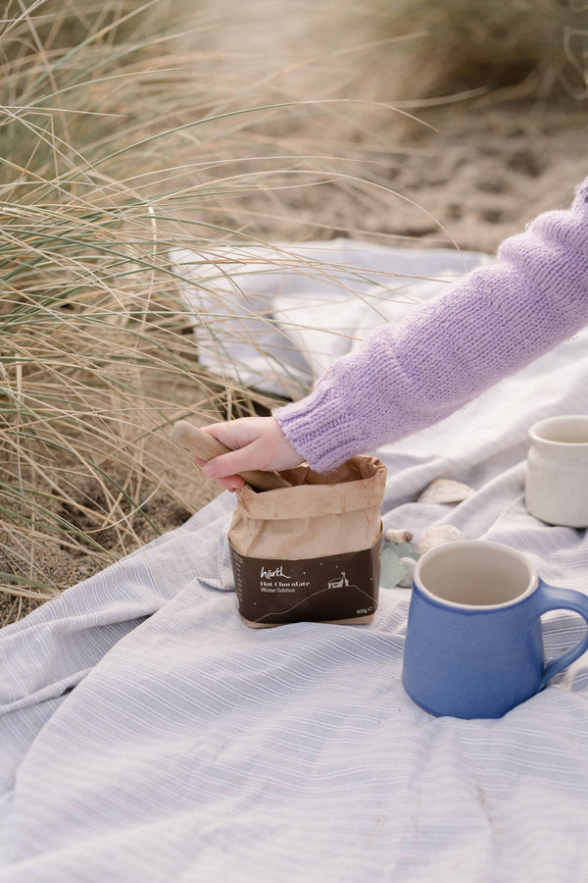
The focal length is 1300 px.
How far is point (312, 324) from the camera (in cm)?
161.7
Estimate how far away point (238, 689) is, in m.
1.057
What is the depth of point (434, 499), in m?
1.331
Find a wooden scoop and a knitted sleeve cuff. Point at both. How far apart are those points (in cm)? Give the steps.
Wooden scoop: pixel (218, 448), depth ≈ 107.7 cm
Knitted sleeve cuff: pixel (320, 429), depth ≈ 107.6 cm
Offset across the image ≈ 8.7 cm
Depth offset = 107.7 - 107.6 = 0.1 cm
Straight-line distance = √(offset across the image² + depth offset²) = √(8.7² + 0.1²) = 8.7 cm
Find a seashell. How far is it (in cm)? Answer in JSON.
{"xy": [446, 492], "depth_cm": 133.3}
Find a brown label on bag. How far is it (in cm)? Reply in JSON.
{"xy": [308, 587], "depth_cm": 110.8}
